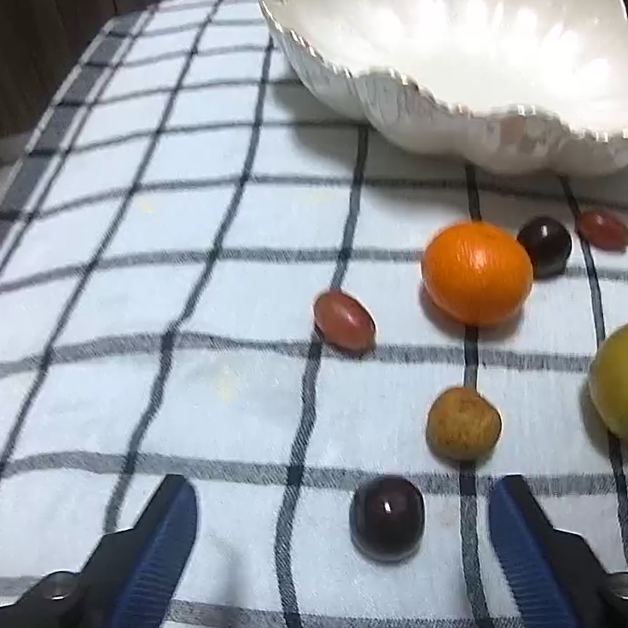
In the picture, does the path from the dark plum to the empty white scalloped bowl seen at (433, 108) go down or up?
(A) down
(B) up
-> (B)
In relation to the empty white scalloped bowl seen at (433, 108), is the checked cloth seen at (143, 299) right or left in the image?
(A) left
(B) right
-> (A)
left or right: which way does the dark plum go to reach the checked cloth seen at (143, 299)?
(A) left
(B) right
-> (A)
Ignoring horizontal offset, is the checked cloth seen at (143, 299) down or up from the dark plum in the frame?
(A) down
(B) up
-> (B)
